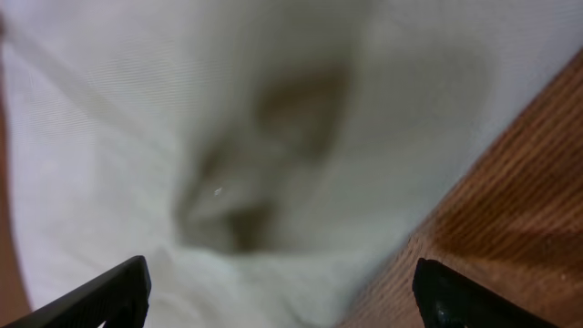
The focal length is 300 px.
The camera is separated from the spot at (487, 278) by 0.101 meters.
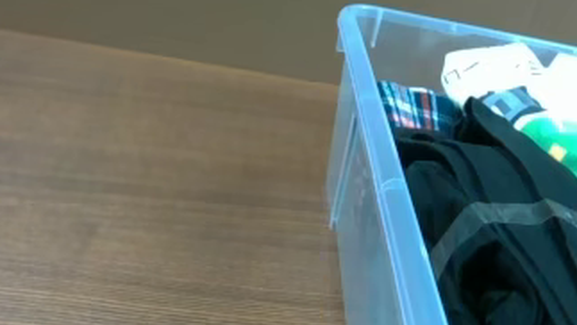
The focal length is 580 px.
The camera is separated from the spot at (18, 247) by 0.348 meters.
